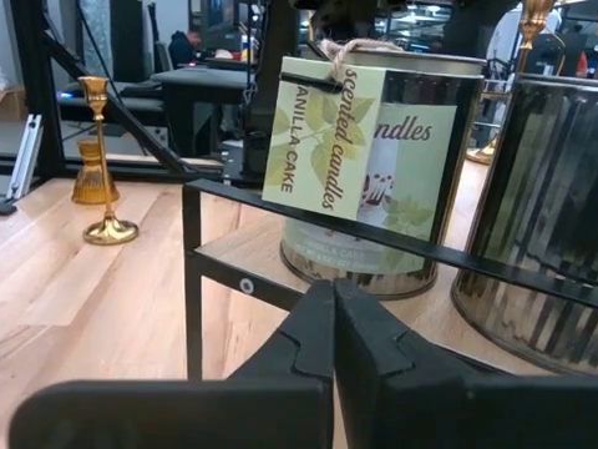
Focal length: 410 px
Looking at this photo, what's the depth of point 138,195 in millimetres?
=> 667
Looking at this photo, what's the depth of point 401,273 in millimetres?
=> 164
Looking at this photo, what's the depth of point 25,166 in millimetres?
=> 635
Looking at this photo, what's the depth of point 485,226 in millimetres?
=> 150
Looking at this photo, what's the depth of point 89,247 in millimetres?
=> 487
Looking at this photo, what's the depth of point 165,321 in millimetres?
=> 371
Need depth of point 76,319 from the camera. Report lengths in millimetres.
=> 362
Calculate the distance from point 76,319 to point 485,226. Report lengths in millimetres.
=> 355
